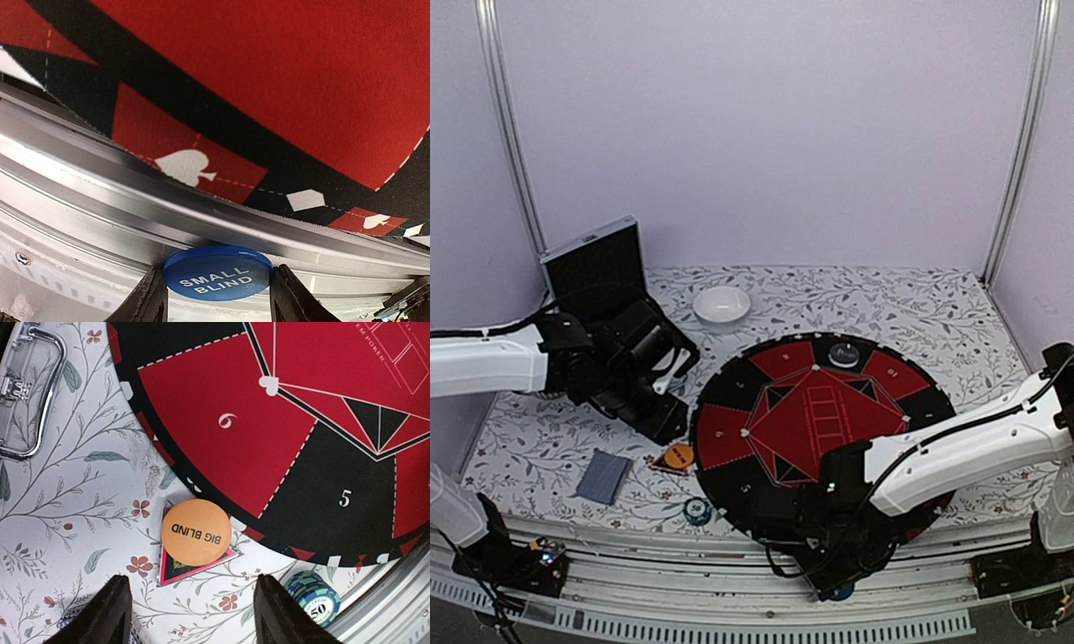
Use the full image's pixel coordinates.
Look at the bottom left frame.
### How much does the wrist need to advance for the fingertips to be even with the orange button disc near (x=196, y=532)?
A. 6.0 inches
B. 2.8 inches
B

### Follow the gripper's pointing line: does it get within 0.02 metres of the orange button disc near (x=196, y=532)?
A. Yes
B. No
B

